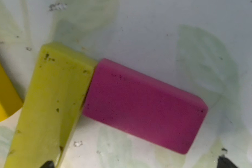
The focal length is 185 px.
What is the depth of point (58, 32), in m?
0.103
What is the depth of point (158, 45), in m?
0.102
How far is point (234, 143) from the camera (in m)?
0.111
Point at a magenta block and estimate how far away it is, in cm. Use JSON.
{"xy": [143, 106], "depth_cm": 9.4}
